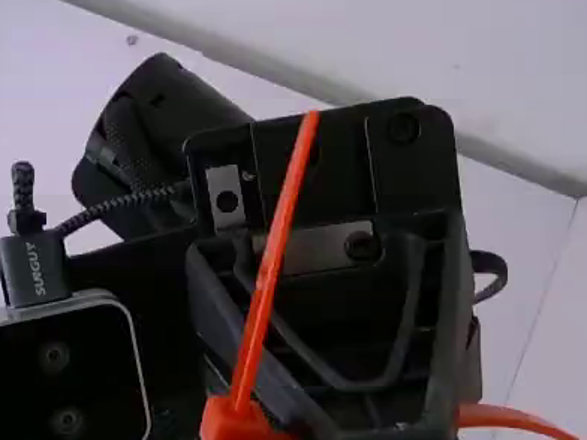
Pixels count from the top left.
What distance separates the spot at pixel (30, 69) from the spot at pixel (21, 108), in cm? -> about 6.3 cm
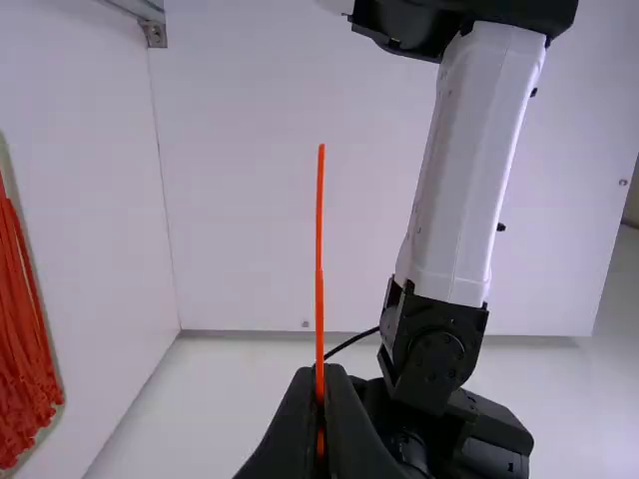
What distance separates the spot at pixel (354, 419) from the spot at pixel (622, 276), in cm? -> about 162.2 cm
